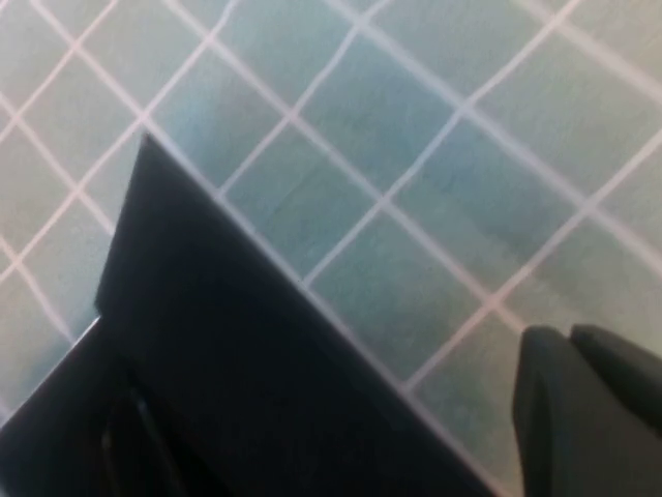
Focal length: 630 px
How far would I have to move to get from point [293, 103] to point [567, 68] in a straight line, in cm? 10.8 cm
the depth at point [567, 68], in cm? 23.0 cm
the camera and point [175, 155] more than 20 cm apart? yes
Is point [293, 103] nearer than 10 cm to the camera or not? no
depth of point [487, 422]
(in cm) 21.4 cm
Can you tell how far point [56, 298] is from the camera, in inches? 11.3 in
